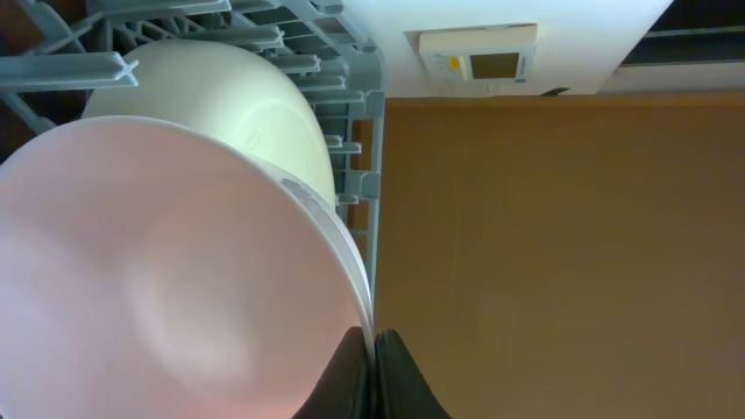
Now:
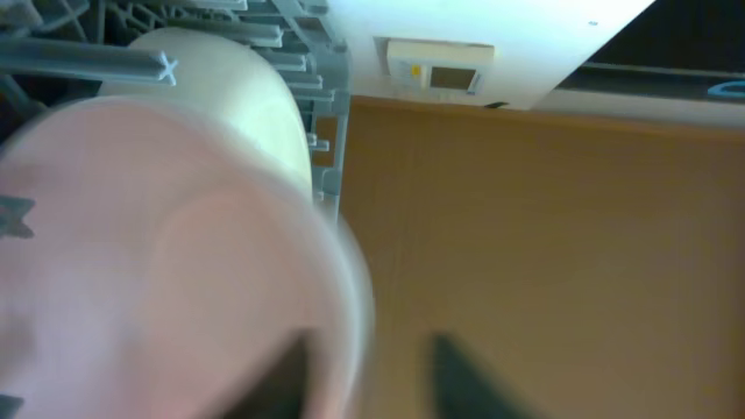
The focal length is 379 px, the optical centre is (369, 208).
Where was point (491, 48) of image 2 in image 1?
[534, 26]
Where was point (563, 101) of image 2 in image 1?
[634, 80]
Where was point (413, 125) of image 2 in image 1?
[463, 122]
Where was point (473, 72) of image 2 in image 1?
[516, 56]
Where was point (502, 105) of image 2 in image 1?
[562, 91]
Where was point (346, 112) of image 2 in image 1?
[381, 113]
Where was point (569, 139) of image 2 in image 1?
[647, 122]
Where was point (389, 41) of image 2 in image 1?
[420, 34]
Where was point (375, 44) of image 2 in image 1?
[408, 41]
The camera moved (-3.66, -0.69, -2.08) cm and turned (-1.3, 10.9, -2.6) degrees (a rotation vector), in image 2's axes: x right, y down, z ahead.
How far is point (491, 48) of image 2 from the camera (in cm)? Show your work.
Match in image 1: (534, 26)
Lens distortion: small
Without the rotation = (534, 26) rotated by (1.3, -10.9, 2.6) degrees = (463, 33)
Parallax in x = 463 - 491 = -28 px
Pixels from centre = 463 - 369 = 94 px
Depth = (focal length · move right - pixels from centre · move ahead) / parallax = (379 · (-3.66) - 94 · (-2.08)) / (-28) = (-1387.14 - (-195.52)) / (-28) = -1191.62 / (-28) = 42.6 cm
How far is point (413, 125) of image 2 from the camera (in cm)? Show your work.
Match in image 1: (463, 122)
Lens distortion: small
Without the rotation = (463, 122) rotated by (1.3, -10.9, 2.6) degrees = (393, 118)
Parallax in x = 393 - 413 = -20 px
Pixels from centre = 393 - 369 = 24 px
Depth = (focal length · move right - pixels from centre · move ahead) / parallax = (379 · (-3.66) - 24 · (-2.08)) / (-20) = (-1387.14 - (-49.92)) / (-20) = -1337.22 / (-20) = 66.9 cm
